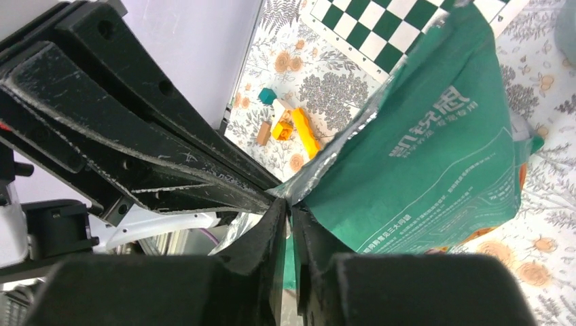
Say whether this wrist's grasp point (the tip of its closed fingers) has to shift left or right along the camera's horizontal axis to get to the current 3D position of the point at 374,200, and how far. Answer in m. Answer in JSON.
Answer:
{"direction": "right", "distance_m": 0.042}

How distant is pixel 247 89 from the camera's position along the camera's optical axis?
0.711 metres

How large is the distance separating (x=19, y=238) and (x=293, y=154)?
43.2cm

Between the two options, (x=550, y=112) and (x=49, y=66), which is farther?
(x=550, y=112)

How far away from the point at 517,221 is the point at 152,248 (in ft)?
3.462

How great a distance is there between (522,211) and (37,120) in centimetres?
46.1

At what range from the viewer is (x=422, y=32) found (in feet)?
1.426

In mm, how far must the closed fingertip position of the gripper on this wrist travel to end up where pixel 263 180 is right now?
18

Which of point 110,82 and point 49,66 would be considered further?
point 110,82

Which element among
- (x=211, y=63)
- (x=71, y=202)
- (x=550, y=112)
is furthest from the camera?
(x=211, y=63)

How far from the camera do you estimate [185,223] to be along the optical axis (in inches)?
19.70

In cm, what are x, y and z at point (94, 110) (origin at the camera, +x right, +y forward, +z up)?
(-7.9, 11.7, 2.3)

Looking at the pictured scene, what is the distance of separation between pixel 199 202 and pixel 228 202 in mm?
20

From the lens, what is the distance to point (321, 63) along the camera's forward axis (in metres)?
0.560

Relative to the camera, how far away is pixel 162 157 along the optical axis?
0.130 metres

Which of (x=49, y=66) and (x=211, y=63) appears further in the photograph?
(x=211, y=63)

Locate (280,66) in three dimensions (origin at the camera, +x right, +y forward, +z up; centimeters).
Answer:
(-2.3, 63.6, 21.7)

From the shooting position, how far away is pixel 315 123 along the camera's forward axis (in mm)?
571

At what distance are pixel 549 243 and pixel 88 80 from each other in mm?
463

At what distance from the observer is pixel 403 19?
0.453 m

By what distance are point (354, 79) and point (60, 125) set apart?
46.4 cm

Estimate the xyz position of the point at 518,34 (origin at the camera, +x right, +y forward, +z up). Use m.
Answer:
(0.282, 0.359, 0.163)

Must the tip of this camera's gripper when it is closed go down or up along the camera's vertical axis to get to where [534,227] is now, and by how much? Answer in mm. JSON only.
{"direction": "down", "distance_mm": 56}

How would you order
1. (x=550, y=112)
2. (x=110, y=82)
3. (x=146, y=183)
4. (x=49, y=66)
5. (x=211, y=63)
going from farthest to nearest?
(x=211, y=63)
(x=550, y=112)
(x=146, y=183)
(x=110, y=82)
(x=49, y=66)

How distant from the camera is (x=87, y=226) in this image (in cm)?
42.0

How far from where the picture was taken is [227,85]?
81.6 cm

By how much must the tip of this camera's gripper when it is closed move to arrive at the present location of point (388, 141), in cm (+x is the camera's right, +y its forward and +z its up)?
(4.2, -2.4, 2.9)
